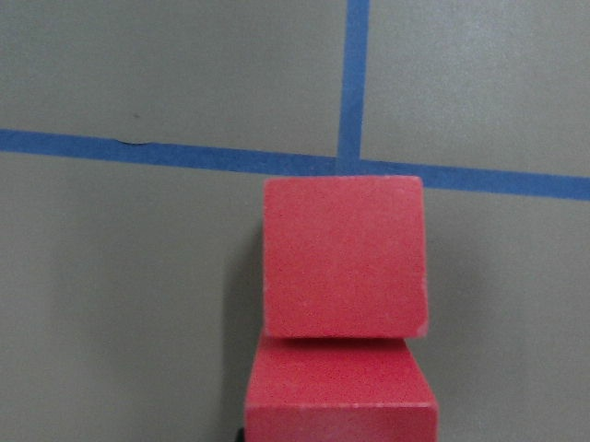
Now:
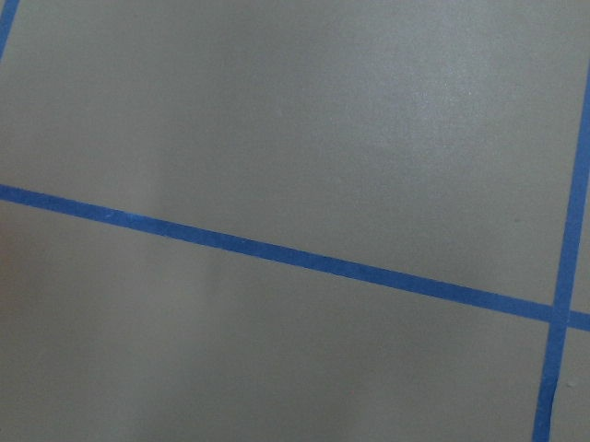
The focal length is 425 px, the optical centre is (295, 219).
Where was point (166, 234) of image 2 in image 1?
out of view
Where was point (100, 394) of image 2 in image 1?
out of view
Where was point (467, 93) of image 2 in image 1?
out of view
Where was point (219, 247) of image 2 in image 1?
out of view
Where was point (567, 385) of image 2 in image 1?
out of view
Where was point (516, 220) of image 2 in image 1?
out of view
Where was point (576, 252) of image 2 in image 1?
out of view
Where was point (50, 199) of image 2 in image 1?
[504, 177]
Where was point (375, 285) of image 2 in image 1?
out of view
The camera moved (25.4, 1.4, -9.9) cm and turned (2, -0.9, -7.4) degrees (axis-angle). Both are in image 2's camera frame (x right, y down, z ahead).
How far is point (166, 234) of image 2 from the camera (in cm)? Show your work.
In image 1: out of view, so can't triangulate
Depth by eye ~ 27.4 cm
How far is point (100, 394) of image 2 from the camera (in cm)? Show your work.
In image 1: out of view, so can't triangulate
Depth by eye ~ 26.2 cm
